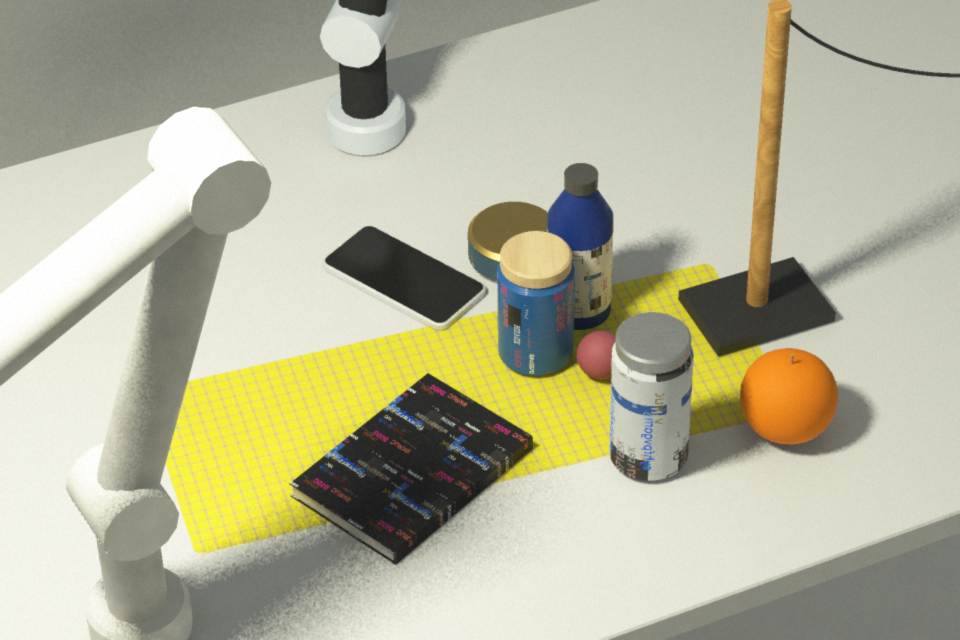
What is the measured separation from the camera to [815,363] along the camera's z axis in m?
2.300

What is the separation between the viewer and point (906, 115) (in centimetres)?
266.1

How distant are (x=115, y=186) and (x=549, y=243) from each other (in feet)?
1.593

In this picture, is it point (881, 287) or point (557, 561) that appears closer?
point (557, 561)

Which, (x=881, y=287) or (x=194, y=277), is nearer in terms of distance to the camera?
(x=194, y=277)

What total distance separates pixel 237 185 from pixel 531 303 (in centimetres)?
48.7

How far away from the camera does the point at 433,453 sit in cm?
230.7

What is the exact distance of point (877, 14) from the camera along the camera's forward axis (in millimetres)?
2783

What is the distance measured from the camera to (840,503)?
7.482ft

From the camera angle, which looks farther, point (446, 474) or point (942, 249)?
point (942, 249)

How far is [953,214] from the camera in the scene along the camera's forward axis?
8.371 ft

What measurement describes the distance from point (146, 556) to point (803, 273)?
2.309 ft

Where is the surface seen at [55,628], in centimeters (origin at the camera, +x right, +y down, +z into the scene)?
(-34.4, 25.0, 219.0)

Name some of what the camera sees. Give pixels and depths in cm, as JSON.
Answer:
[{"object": "jar", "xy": [535, 303], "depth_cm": 233.1}, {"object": "bottle", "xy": [586, 242], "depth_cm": 236.9}]

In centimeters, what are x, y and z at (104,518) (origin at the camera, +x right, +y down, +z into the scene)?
(-28.5, 15.1, 204.8)

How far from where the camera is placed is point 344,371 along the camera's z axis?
2.405 metres

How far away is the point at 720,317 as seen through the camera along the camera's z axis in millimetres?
2429

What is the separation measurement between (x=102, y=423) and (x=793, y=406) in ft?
1.970
